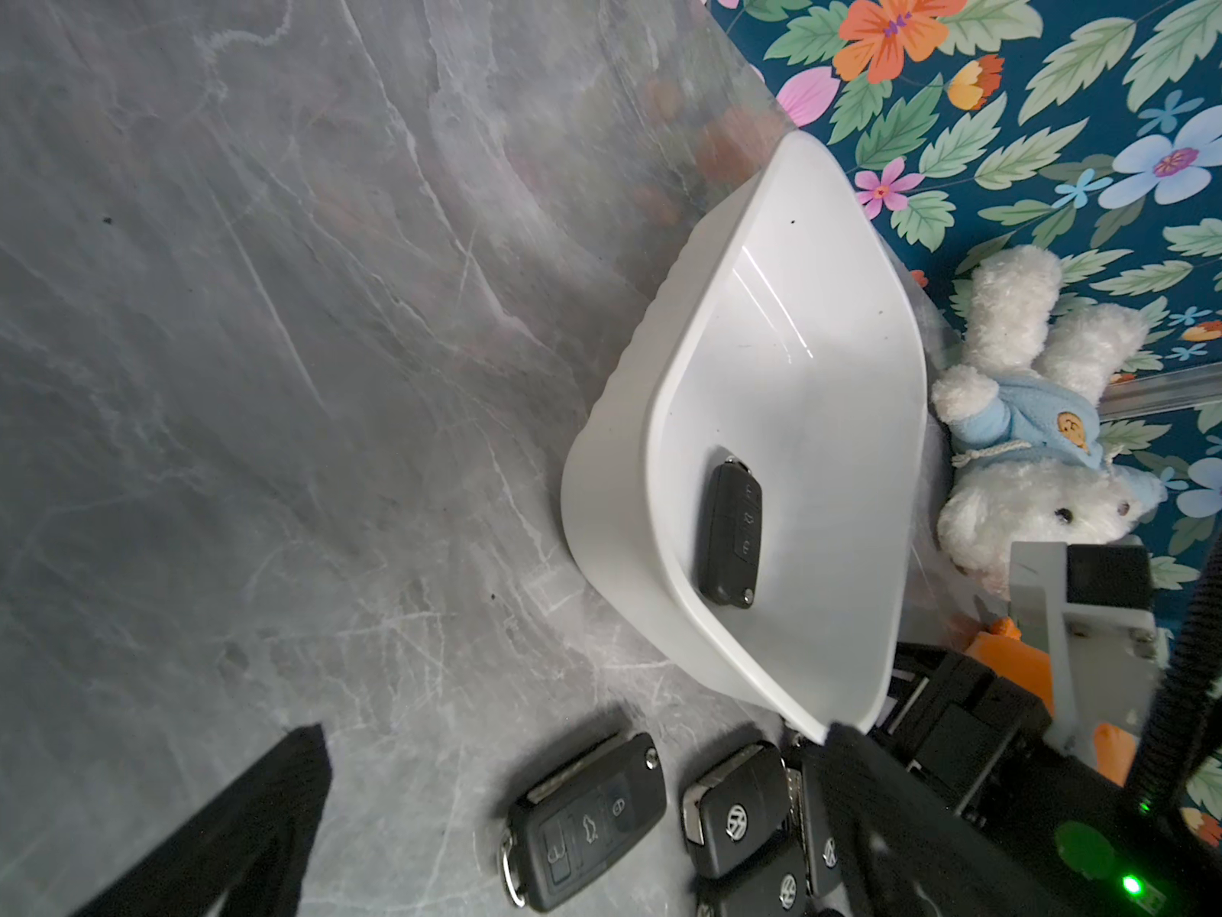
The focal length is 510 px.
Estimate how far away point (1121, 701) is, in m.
0.19
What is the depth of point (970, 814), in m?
0.18
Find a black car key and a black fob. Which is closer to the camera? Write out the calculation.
Black car key: pixel (595, 807), depth ≈ 17.8 cm
Black fob: pixel (738, 800), depth ≈ 22.2 cm
Compare the depths: 17.8 < 22.2
Closer: black car key
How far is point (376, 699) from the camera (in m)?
0.15
